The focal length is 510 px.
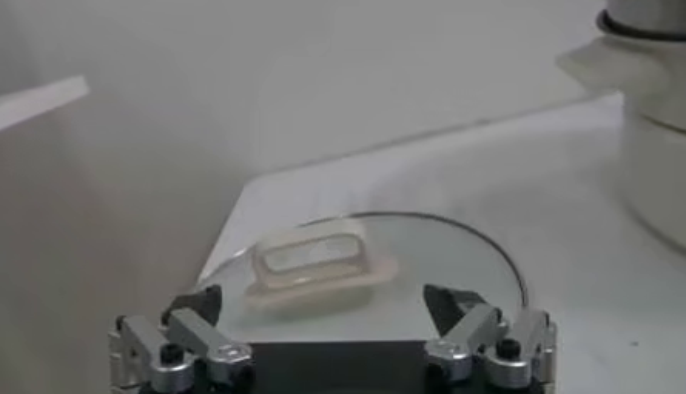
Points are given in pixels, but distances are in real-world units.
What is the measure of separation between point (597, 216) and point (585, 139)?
16.3 centimetres

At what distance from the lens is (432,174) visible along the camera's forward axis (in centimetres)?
57.3

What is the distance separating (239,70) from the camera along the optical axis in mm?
647

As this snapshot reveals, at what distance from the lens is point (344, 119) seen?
67.5cm

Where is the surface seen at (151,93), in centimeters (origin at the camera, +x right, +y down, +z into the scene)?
(-25.8, -14.0, 65.7)

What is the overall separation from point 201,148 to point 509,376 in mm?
598

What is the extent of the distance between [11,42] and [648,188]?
0.730 metres

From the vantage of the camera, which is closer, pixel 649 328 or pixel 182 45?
pixel 649 328

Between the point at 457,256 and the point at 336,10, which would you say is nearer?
the point at 457,256

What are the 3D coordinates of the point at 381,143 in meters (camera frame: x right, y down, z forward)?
(0.050, -0.072, 0.690)

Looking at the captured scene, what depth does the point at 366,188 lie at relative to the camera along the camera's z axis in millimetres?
581

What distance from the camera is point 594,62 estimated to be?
0.343 m

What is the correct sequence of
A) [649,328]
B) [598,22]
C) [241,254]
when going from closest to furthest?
[649,328]
[598,22]
[241,254]

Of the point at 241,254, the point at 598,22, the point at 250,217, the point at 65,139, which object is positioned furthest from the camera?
the point at 65,139

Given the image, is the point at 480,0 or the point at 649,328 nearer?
the point at 649,328

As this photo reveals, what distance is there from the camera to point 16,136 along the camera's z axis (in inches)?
26.75

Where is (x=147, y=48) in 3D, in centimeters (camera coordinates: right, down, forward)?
(-25.6, -19.4, 63.3)

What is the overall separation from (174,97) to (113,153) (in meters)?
0.127

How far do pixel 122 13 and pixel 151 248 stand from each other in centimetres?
34.4

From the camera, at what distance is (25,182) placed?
709mm

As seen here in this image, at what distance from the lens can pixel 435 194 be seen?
52.9 centimetres

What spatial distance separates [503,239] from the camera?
42.8 centimetres

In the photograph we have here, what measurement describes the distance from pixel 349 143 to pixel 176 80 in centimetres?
24.6
